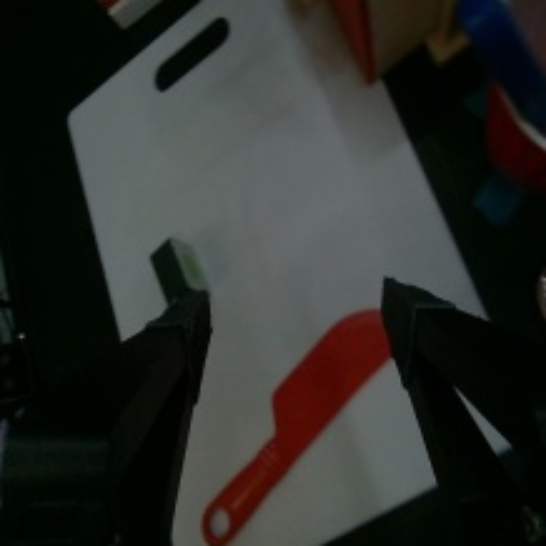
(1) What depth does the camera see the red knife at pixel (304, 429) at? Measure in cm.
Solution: 28.7 cm
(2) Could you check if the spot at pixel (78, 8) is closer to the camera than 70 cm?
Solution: Yes
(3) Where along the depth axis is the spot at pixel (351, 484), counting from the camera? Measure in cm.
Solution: 27.6 cm
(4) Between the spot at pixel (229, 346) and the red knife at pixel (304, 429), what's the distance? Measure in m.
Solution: 0.075 m
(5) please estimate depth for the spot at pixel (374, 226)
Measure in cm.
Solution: 28.8 cm
